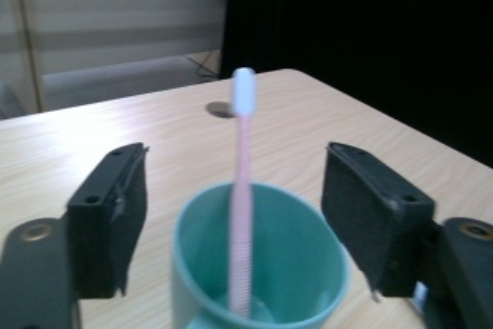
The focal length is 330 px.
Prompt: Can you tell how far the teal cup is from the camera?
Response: approx. 19 cm

